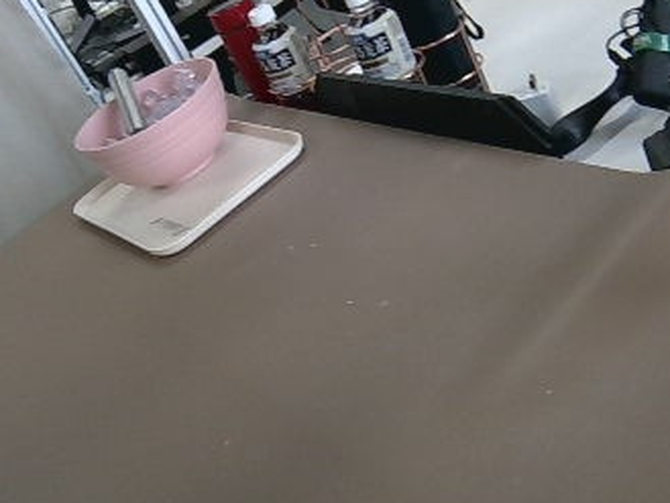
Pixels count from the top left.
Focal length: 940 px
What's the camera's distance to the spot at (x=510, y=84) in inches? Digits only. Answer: 46.8
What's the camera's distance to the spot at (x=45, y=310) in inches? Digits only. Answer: 40.8
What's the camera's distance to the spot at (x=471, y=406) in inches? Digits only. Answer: 24.3
